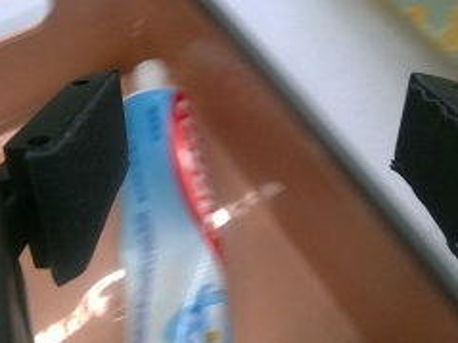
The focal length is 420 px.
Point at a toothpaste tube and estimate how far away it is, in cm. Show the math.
Location: (165, 232)
Opposite edges: (122, 219), (210, 213)
Size in pixels = sqrt((210 - 122)^2 + (219 - 213)^2) = 88 px
True size: about 4.2 cm
Distance = focal length * true size / size in pixels = 420 * 4.2 / 88 = 20.0 cm
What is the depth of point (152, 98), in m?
0.203
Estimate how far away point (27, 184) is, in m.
0.076
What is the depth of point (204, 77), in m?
0.213
